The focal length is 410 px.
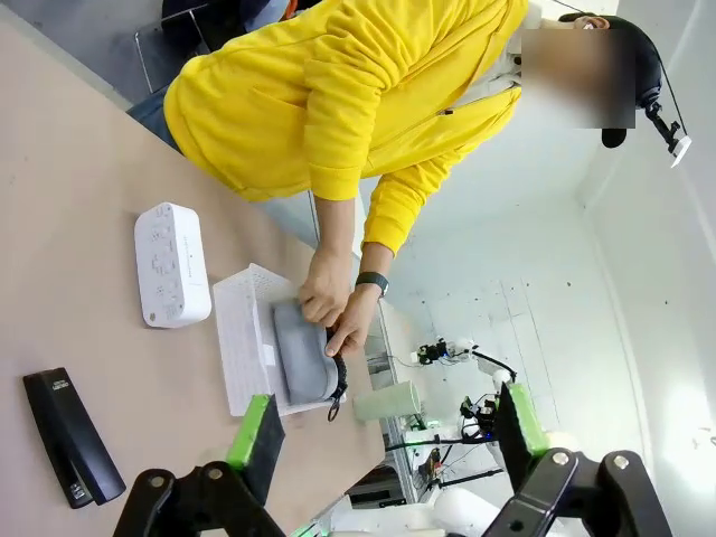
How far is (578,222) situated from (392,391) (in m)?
3.10

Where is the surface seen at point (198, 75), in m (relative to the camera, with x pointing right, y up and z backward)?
(-0.284, 0.355, -0.627)

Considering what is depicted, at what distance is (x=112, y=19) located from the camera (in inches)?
60.49

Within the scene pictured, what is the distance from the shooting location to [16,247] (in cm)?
26.6

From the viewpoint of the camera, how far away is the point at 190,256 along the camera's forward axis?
42.1 centimetres

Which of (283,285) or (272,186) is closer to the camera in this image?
(283,285)

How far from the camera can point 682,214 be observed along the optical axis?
70.54 inches

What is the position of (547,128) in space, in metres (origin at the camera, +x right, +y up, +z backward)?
(1.349, 1.043, -2.553)

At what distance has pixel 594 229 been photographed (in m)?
3.14

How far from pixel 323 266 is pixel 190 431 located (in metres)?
0.32

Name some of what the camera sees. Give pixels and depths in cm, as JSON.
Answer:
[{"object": "white box", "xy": [171, 264], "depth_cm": 40.5}, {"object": "white perforated basket", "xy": [238, 336], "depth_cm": 53.1}, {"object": "black stapler", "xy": [72, 436], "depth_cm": 23.2}, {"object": "grey pouch", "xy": [300, 356], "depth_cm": 69.3}]

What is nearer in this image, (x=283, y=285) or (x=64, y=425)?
(x=64, y=425)

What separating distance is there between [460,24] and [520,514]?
2.257 feet

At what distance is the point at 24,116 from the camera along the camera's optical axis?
11.22 inches

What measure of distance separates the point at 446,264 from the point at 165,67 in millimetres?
2837

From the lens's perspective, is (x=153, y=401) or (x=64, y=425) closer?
(x=64, y=425)

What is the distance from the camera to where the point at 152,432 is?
37.3 cm

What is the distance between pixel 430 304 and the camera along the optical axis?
3689mm
